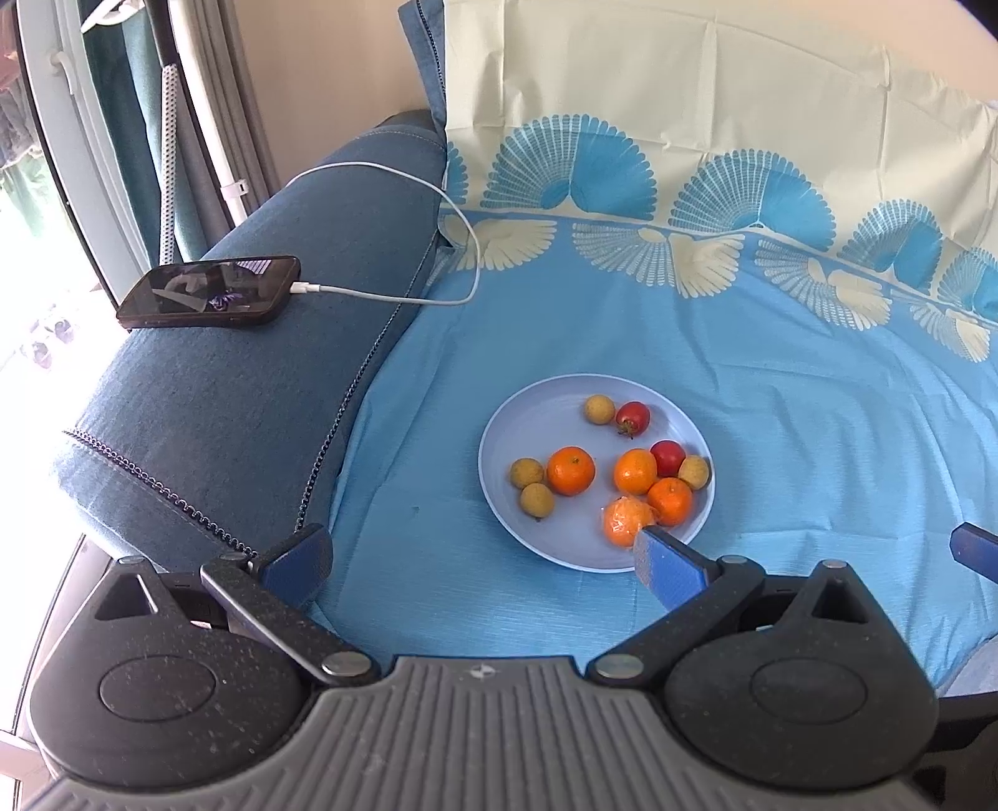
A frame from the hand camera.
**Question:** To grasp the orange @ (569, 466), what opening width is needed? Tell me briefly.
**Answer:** The orange @ (569, 466) is roughly 39 mm across.

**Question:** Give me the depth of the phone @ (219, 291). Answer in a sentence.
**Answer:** Seen from the camera, the phone @ (219, 291) lies at a depth of 310 mm.

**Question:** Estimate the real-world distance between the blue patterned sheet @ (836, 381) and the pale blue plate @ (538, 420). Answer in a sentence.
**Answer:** The direct distance between the blue patterned sheet @ (836, 381) and the pale blue plate @ (538, 420) works out to 377 mm.

